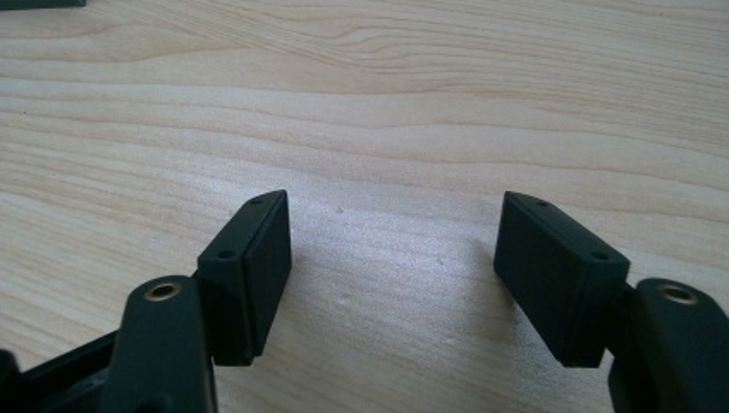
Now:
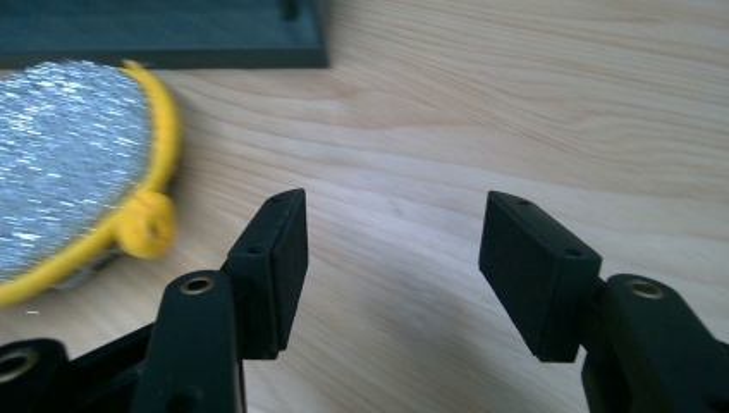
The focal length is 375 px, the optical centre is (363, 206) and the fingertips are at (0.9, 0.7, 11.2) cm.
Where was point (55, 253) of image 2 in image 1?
out of view
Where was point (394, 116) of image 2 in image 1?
[151, 47]
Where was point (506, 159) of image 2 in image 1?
[267, 75]
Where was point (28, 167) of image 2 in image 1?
out of view
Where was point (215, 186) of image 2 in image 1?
out of view
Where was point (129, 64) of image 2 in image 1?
out of view
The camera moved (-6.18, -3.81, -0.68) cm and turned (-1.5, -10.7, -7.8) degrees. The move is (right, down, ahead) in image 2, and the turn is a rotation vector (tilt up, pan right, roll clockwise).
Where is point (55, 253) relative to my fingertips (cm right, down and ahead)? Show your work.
In image 1: out of view, so can't triangulate
Depth ≈ 12.6 cm
Right of the camera ≈ -10.5 cm
Down from the camera ≈ 1.6 cm
From the fingertips = (right, down, depth) - fingertips = (-10.5, 1.6, 12.6) - (0.9, 0.7, 11.2) = (-11.4, 0.9, 1.4) cm
Between the fingers? no
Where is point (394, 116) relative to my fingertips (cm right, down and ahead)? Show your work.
In image 1: (151, 47)
Lens distortion: small
With the camera's turn undone = (151, 47) rotated by (1.5, 10.7, 7.8) degrees = (255, 27)
Disparity in x = 255 - 394 = -139 px
Pixels from centre = 255 - 363 = -108 px
Depth = (focal length * move right - pixels from centre * move ahead) / disparity = (375 * (-6.18) - (-108) * (-0.68)) / (-139) = (-2317.5 - 73.44) / (-139) = -2390.94 / (-139) = 17.2 cm
Right of the camera = (x - centre x) * depth / focal length = (394 - 363) * 17.2 / 375 = 1.4 cm
Down from the camera = (y - centre y) * depth / focal length = (116 - 206) * 17.2 / 375 = -4.1 cm
From the fingertips = (right, down, depth) - fingertips = (1.4, -4.1, 17.2) - (0.9, 0.7, 11.2) = (0.5, -4.8, 6.0) cm
Between the fingers? no
